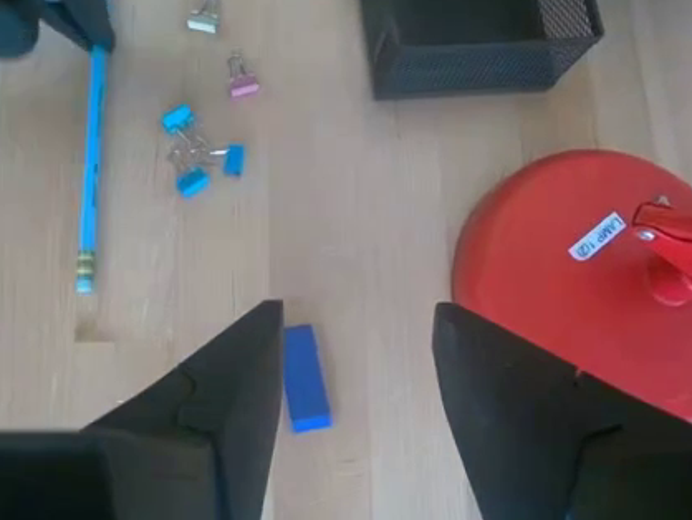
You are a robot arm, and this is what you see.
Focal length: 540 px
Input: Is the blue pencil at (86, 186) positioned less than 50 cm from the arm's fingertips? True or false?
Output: true
